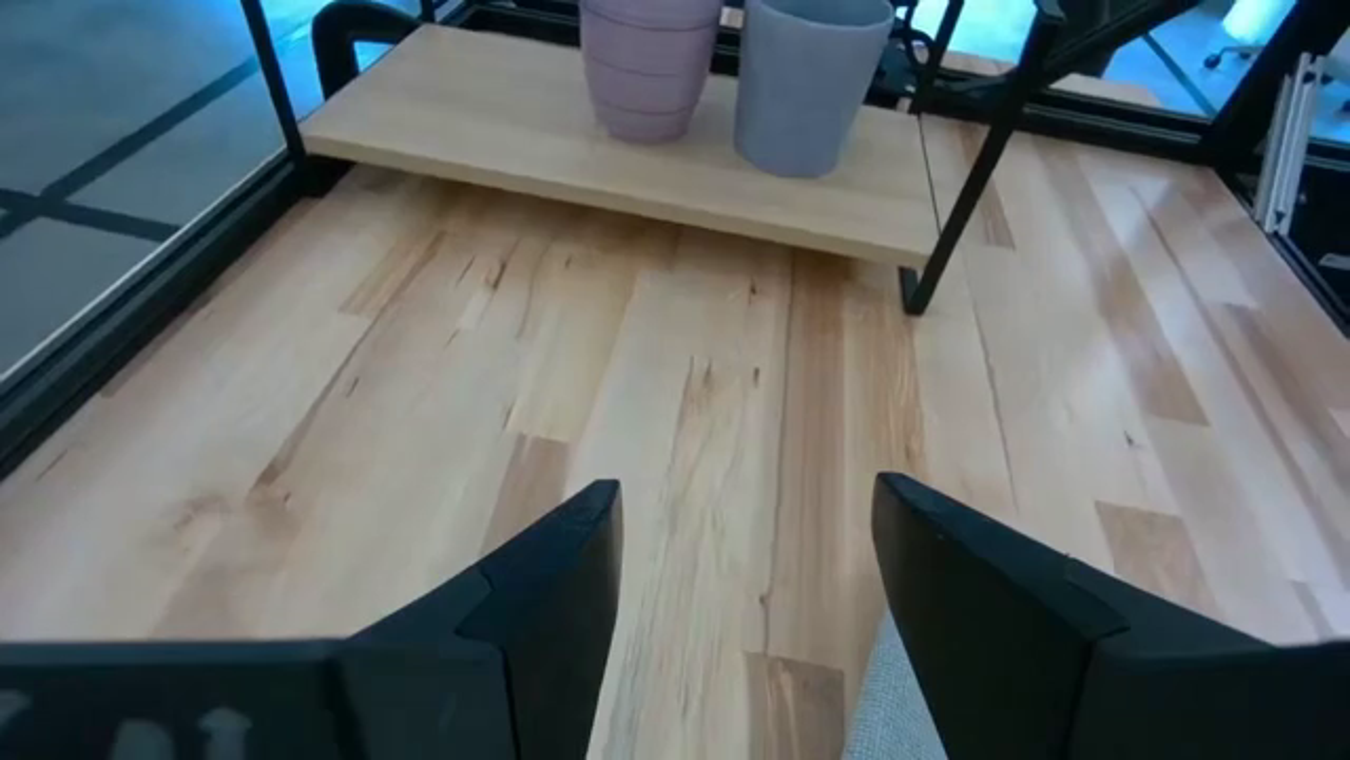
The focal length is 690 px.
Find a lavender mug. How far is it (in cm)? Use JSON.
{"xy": [648, 51], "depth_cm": 39.7}
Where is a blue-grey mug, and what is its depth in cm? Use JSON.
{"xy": [813, 79], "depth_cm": 39.2}
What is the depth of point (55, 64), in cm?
203.2
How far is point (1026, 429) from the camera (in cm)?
38.0
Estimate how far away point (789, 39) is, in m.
0.379
